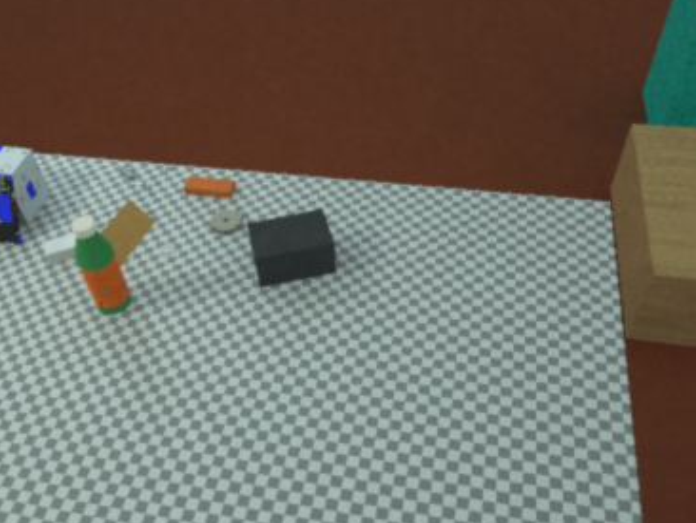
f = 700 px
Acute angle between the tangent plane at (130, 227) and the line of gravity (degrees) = 46
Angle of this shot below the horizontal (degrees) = 46
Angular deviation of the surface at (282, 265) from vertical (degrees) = 0
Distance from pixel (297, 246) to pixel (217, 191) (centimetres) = 24
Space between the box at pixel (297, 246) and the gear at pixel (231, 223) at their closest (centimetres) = 5
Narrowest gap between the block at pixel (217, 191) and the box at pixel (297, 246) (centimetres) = 14
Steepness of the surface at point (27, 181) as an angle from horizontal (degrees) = 90
